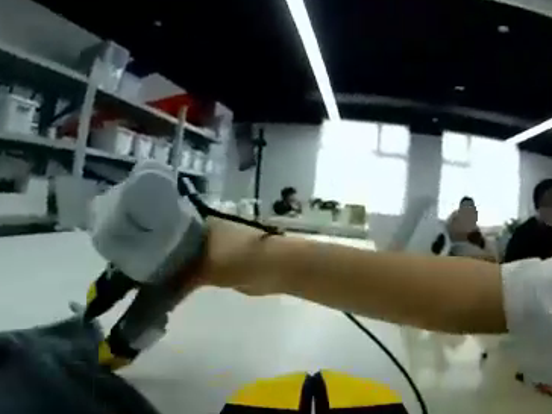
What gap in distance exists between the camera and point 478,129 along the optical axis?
188.76 inches

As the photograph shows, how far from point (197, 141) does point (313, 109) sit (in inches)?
93.30

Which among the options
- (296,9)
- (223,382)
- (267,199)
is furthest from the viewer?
(267,199)

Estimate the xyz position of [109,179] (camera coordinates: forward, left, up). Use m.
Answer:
(3.476, 1.987, 0.352)

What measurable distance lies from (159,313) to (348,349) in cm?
24.3

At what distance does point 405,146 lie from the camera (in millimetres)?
5525

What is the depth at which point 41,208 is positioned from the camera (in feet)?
6.836

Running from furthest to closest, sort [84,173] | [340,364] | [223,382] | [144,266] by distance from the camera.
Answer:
[84,173] > [340,364] > [223,382] > [144,266]

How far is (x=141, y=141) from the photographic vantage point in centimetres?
318.6

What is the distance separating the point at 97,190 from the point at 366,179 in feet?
15.340

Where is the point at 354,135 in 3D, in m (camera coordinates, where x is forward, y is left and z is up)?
(5.867, -1.449, 1.363)

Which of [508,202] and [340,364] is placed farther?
[508,202]

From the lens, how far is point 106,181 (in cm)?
341.4

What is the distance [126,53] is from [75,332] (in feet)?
10.429

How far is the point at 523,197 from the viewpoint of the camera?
4.681 metres

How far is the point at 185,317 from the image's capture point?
0.429m

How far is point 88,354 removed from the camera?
0.240m

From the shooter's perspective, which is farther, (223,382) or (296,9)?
(296,9)

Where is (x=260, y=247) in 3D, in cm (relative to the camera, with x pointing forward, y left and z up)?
(23.1, 1.2, -2.9)

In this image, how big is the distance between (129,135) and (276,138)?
3.878m

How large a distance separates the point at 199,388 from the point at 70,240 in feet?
3.041

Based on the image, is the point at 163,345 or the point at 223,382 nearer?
the point at 223,382

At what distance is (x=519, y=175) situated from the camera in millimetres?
4713
